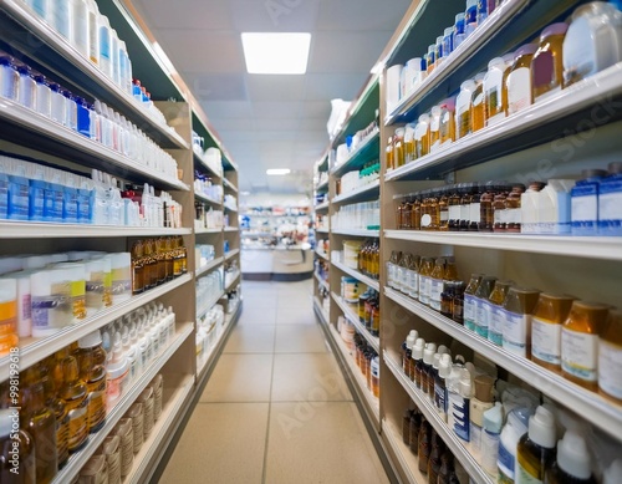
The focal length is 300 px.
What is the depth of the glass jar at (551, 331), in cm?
77.3
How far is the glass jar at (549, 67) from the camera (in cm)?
74.2
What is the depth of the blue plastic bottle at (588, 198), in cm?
67.0
